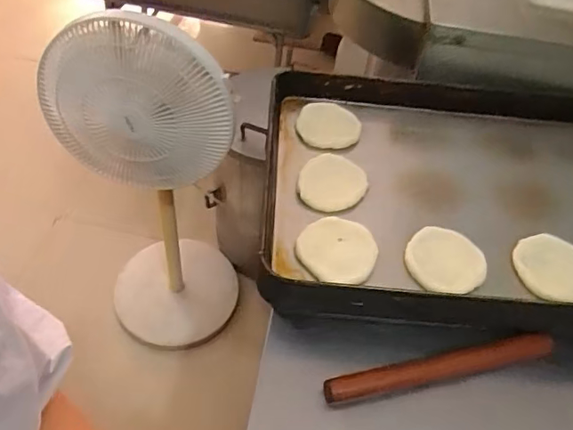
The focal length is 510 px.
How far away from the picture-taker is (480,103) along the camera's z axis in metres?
0.840

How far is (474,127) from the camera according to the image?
83.3cm

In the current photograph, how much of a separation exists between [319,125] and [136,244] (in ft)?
3.361

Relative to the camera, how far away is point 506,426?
0.566 meters

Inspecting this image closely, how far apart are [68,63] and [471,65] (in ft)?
2.211

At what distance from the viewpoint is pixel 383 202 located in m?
0.706

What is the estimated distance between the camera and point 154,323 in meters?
1.454

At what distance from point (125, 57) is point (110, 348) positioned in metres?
0.919

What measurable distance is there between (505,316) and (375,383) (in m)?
0.166

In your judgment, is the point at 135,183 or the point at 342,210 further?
the point at 135,183

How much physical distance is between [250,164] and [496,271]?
2.316 ft

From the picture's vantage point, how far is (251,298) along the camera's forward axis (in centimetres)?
147.1

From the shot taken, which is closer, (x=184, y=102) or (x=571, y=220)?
(x=571, y=220)

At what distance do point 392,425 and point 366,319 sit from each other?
115 millimetres

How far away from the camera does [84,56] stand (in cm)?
84.1

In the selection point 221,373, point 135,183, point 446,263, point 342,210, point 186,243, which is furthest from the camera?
point 186,243

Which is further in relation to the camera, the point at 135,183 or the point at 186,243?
the point at 186,243

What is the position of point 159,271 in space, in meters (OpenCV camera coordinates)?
(-0.378, 0.167, 1.514)

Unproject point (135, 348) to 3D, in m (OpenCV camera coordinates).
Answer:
(-0.421, 0.370, 1.429)

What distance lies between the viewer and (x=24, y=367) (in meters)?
0.277

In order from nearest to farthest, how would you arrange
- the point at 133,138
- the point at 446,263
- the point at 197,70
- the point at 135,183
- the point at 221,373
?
1. the point at 446,263
2. the point at 197,70
3. the point at 133,138
4. the point at 135,183
5. the point at 221,373

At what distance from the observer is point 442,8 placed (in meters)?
0.929

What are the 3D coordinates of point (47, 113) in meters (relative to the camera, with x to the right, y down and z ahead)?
(-0.429, -0.182, 0.895)
